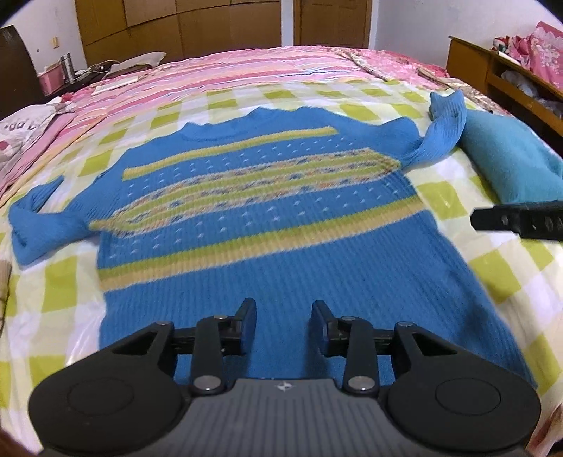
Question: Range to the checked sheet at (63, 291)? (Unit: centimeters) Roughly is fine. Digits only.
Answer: 19

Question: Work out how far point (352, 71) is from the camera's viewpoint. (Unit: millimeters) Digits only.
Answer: 647

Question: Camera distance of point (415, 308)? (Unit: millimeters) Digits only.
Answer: 181

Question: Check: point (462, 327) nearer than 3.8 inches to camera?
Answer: no

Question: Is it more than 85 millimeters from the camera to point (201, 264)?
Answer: yes

